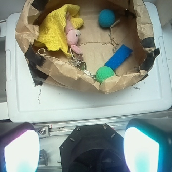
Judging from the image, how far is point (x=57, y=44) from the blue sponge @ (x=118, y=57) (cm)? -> roughly 14.3 cm
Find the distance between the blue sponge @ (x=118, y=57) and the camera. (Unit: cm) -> roughly 28.2 cm
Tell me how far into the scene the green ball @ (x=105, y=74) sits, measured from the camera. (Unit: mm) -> roughly 262 mm
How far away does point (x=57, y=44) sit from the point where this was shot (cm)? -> roughly 26.3 cm
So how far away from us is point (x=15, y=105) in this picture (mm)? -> roughly 274 mm
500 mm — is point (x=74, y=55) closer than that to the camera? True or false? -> true
